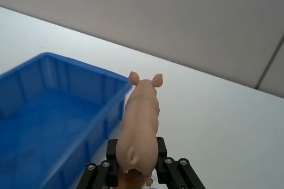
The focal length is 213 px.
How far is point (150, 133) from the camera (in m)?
0.156
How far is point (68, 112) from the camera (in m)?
0.358
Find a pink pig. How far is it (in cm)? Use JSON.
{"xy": [139, 118], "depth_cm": 16.2}
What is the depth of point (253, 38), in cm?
42.9
